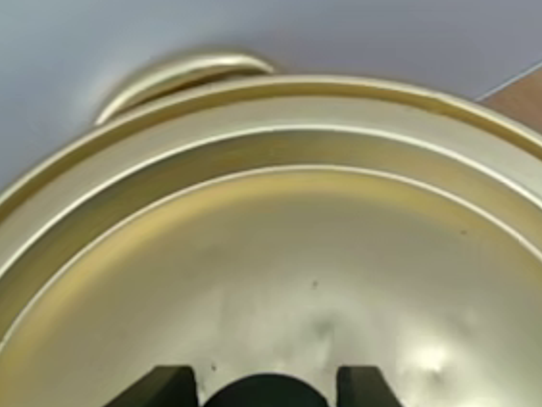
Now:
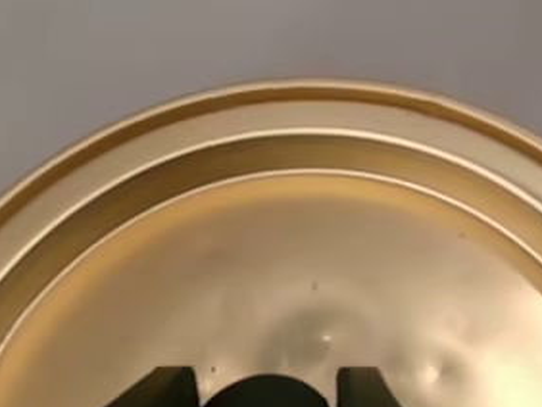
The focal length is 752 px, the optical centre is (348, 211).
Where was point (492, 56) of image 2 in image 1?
out of view
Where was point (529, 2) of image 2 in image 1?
out of view
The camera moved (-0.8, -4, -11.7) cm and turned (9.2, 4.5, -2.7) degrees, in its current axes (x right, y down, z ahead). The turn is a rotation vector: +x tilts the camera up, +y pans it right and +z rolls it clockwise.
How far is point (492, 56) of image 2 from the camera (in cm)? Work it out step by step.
Match in image 1: out of view, so can't triangulate
Estimated depth ≈ 27.7 cm
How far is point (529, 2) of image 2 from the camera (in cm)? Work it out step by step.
Match in image 1: out of view, so can't triangulate
Estimated depth ≈ 26.5 cm
